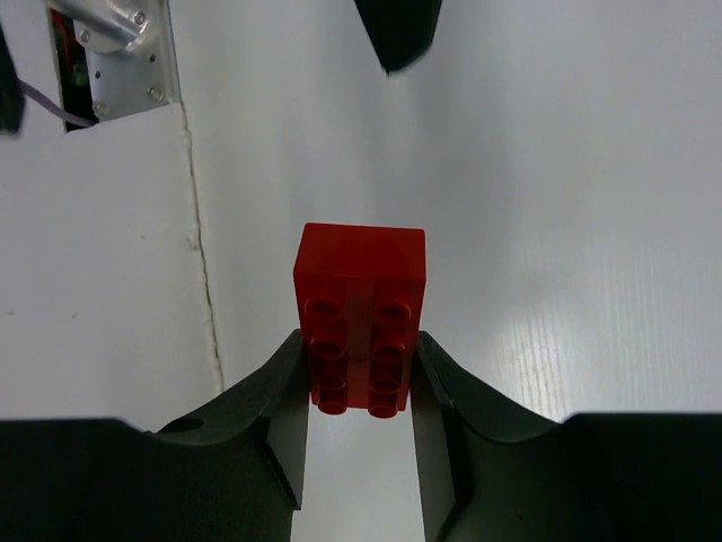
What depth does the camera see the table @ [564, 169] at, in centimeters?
30.4
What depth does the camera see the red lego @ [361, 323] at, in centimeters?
11.5
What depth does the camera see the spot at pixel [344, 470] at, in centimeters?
36.7
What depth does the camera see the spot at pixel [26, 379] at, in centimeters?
45.1
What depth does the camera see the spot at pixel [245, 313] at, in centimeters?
38.0
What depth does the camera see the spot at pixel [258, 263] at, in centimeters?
37.3
